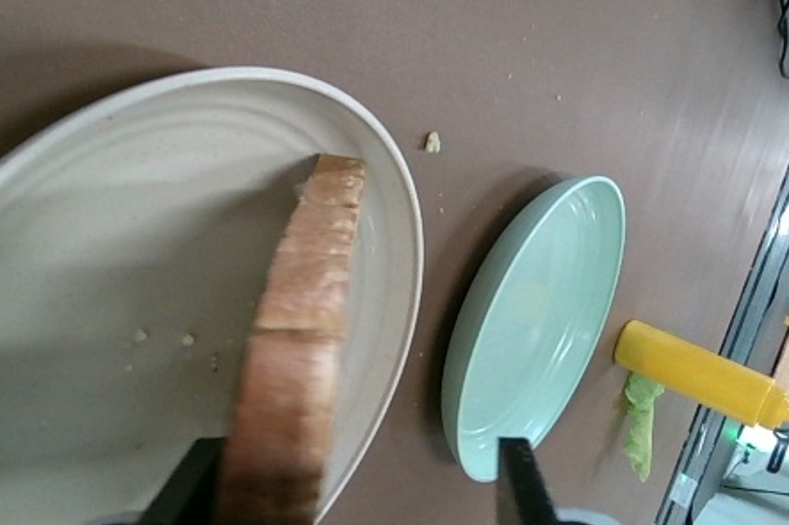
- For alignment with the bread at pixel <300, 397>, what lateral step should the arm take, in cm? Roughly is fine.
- 1 centimeter to the left
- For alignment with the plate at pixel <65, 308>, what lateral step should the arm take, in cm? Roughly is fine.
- 8 centimeters to the left
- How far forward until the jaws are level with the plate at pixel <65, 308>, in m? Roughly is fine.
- 0.02 meters
